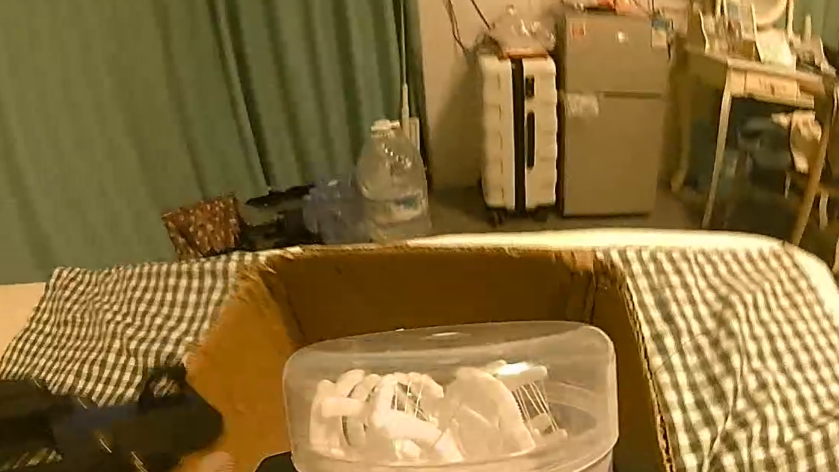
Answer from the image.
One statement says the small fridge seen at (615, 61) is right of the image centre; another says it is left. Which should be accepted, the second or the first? The first
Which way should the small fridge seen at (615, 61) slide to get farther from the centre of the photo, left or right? Right
